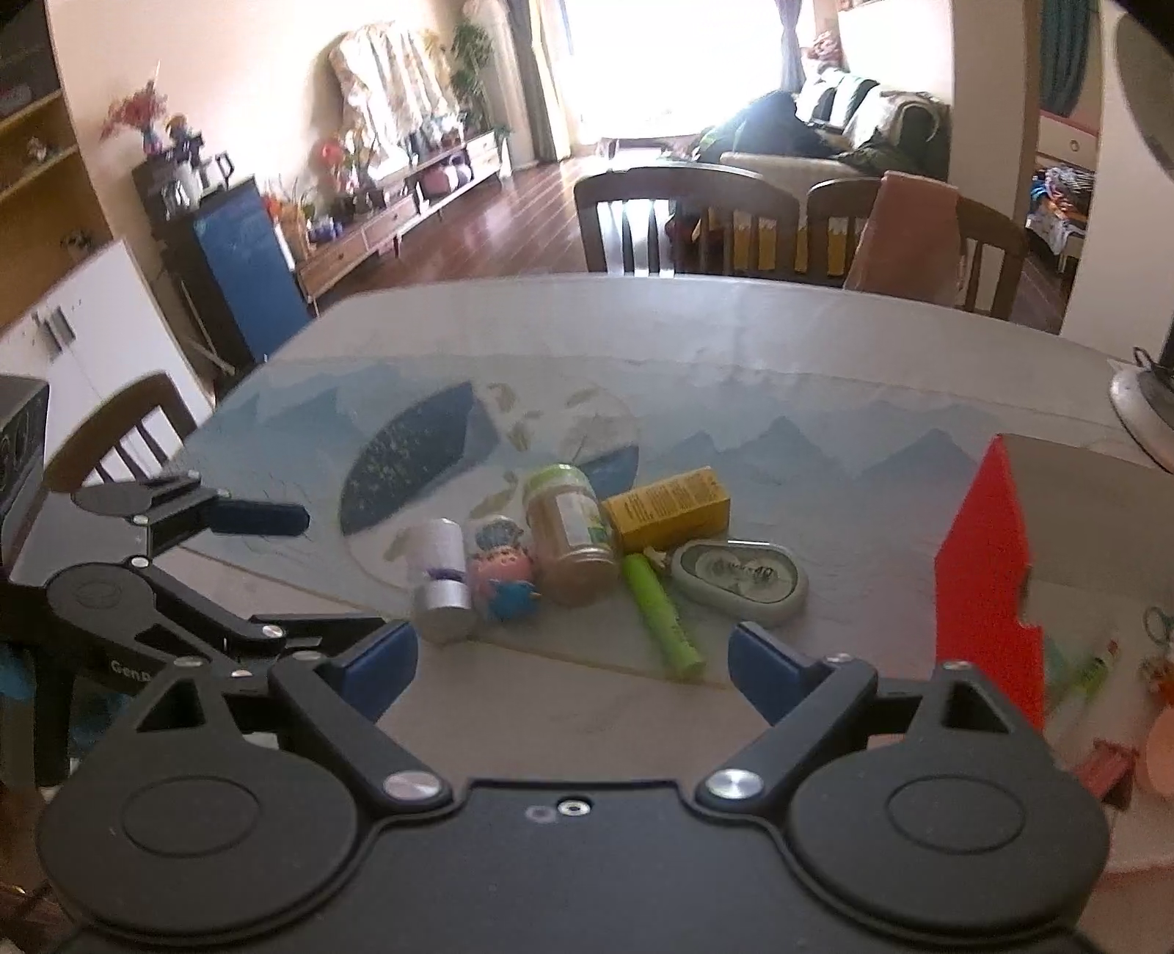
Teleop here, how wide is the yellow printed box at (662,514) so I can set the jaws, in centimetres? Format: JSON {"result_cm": 4}
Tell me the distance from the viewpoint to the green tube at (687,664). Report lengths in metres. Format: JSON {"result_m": 0.26}
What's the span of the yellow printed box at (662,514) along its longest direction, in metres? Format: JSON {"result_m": 0.07}
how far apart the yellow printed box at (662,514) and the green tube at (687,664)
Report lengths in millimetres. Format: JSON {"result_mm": 90}
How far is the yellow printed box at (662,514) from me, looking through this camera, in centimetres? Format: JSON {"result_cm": 31}
